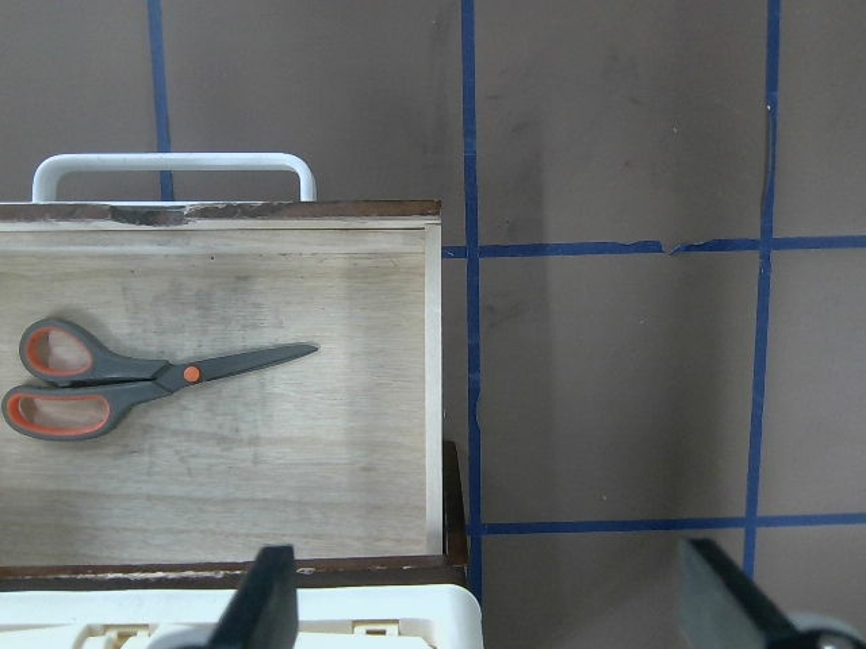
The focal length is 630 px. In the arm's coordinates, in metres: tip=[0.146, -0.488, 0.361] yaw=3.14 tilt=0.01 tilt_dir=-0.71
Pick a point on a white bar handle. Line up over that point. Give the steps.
White bar handle: at (56, 168)
Going straight down, the gripper lands at: (457, 358)
Gap right in the image ≈ -0.236 m
Gap up in the image ≈ 0.138 m
Image right, in the arm's axes = (cos(yaw), sin(yaw)) = (cos(3.14), sin(3.14)) = (-1.000, 0.002)
Image up, in the arm's axes = (-sin(yaw), cos(yaw)) = (-0.002, -1.000)
Move = gap right · image right + gap up · image up = -0.236 · (-1.000, 0.002) + 0.138 · (-0.002, -1.000) = (0.236, -0.138) m
Target = tip + move = (0.146, -0.488) + (0.236, -0.138) = (0.382, -0.626) m
Distance to move = √(0.236² + (-0.138)²) = 0.273 m
Lined up before the move (within 0.02 m)? 0.273 ≥ 0.02, so no
